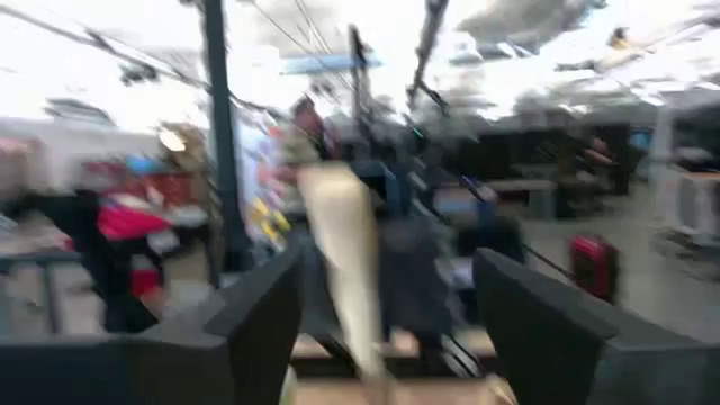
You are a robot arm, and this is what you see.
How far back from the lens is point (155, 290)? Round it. Depth: 81in.
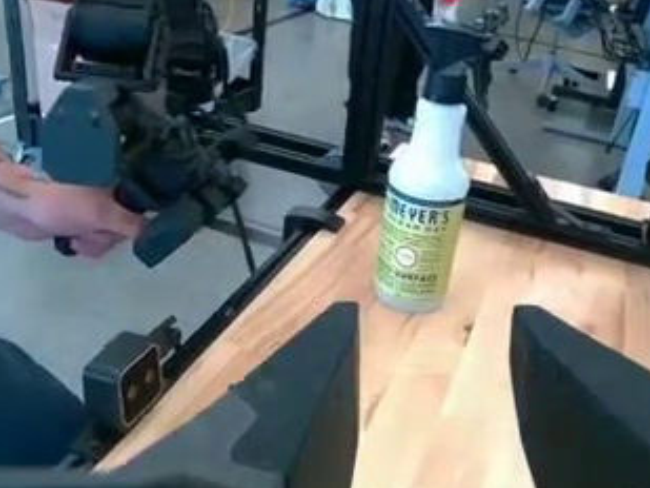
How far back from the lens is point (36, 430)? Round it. Depth: 28in.
